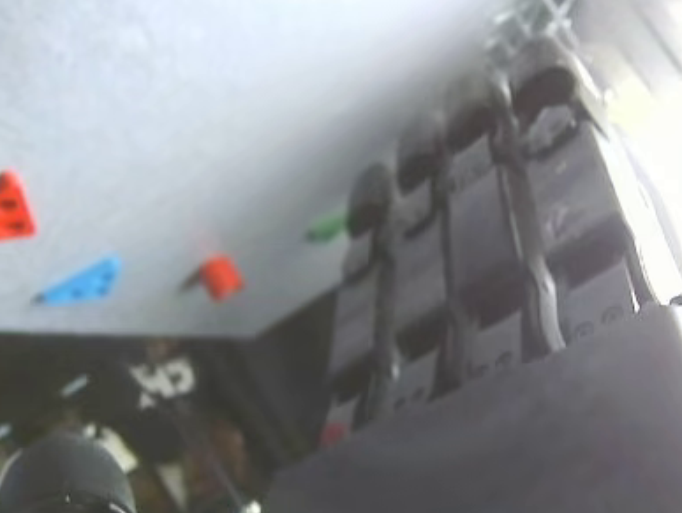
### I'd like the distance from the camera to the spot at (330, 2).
290 mm

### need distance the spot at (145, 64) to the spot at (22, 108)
50 mm

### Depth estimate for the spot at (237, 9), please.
260 mm

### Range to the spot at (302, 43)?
307 mm

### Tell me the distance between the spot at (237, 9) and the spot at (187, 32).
23 mm

